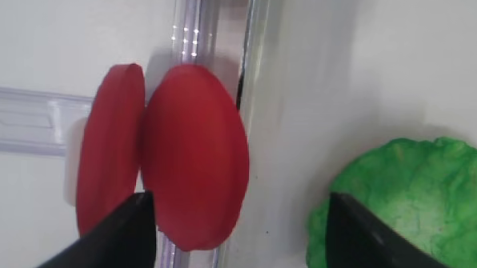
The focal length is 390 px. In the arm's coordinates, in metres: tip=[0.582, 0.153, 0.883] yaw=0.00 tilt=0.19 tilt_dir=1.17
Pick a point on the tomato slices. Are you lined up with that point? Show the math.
Tomato slices: at (195, 155)
Going straight down, the gripper lands at: (236, 180)
Offset right in the image ≈ -0.015 m
Offset up in the image ≈ 0.007 m
Image right, in the arm's axes = (cos(yaw), sin(yaw)) = (cos(0.00), sin(0.00)) = (1.000, 0.000)
Image up, in the arm's axes = (-sin(yaw), cos(yaw)) = (0.000, 1.000)
Move = offset right × image right + offset up × image up = -0.015 × (1.000, 0.000) + 0.007 × (0.000, 1.000) = (-0.015, 0.007) m
Target = tip + move = (0.582, 0.153) + (-0.015, 0.007) = (0.567, 0.160) m
Length of the move = √((-0.015)² + 0.007²) = 0.017 m
Lined up (within 0.02 m)? 0.017 < 0.02, so yes
